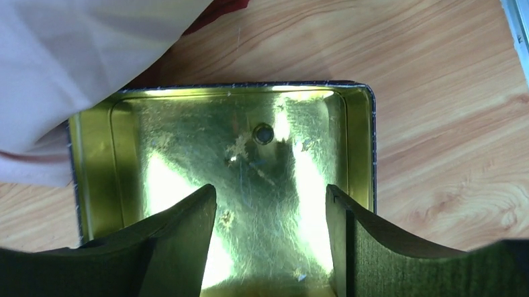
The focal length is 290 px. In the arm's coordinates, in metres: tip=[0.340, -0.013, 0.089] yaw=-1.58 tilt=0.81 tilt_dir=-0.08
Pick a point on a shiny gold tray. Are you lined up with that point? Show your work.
Shiny gold tray: at (271, 141)
Going straight down, the gripper lands at: (267, 175)
Gap right in the picture ≈ 0.003 m
Gap up in the picture ≈ 0.026 m
Picture right, in the arm's axes = (cos(yaw), sin(yaw)) = (cos(-1.58), sin(-1.58)) = (-0.009, -1.000)
Picture up, in the arm's axes = (-sin(yaw), cos(yaw)) = (1.000, -0.009)
Move = gap right * picture right + gap up * picture up = 0.003 * (-0.009, -1.000) + 0.026 * (1.000, -0.009) = (0.026, -0.003) m
Target = tip + move = (0.340, -0.013) + (0.026, -0.003) = (0.366, -0.016) m
Distance to move = sqrt(0.026^2 + (-0.003)^2) = 0.026 m
Lined up (within 0.02 m)? 0.026 >= 0.02, so no
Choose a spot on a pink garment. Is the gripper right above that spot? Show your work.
Pink garment: at (82, 42)
Going straight down, the gripper lands at: (267, 175)
Gap right in the picture ≈ -0.069 m
Gap up in the picture ≈ 0.061 m
Picture right, in the arm's axes = (cos(yaw), sin(yaw)) = (cos(-1.58), sin(-1.58)) = (-0.009, -1.000)
Picture up, in the arm's axes = (-sin(yaw), cos(yaw)) = (1.000, -0.009)
Move = gap right * picture right + gap up * picture up = -0.069 * (-0.009, -1.000) + 0.061 * (1.000, -0.009) = (0.062, 0.068) m
Target = tip + move = (0.340, -0.013) + (0.062, 0.068) = (0.402, 0.055) m
Distance to move = sqrt(0.062^2 + 0.068^2) = 0.092 m
Lined up (within 0.02 m)? 0.092 >= 0.02, so no
